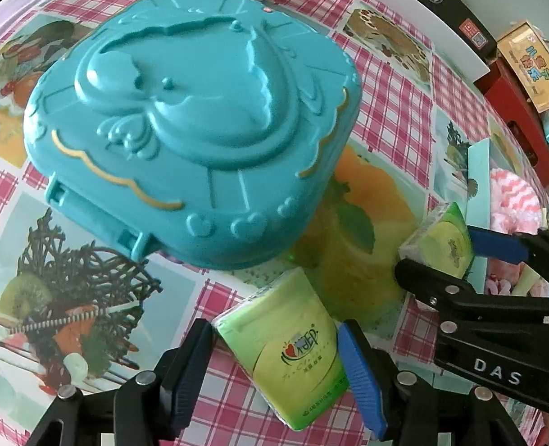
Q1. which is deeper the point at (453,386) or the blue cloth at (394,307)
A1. No blue cloth visible

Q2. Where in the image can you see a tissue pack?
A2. (290,348)

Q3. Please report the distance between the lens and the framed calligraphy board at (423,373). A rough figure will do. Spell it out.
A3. Not in frame

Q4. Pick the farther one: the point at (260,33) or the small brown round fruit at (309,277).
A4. No small brown round fruit in this image

